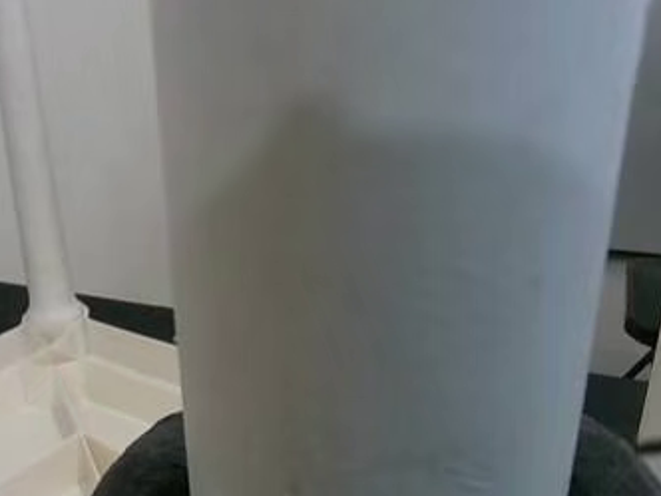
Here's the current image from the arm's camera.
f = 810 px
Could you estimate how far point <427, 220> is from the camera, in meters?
0.054m
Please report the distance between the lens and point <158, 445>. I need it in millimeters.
76mm
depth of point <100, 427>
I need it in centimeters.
55.7cm
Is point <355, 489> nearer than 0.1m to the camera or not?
yep
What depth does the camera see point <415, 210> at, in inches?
2.1in
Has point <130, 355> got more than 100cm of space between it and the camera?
nope
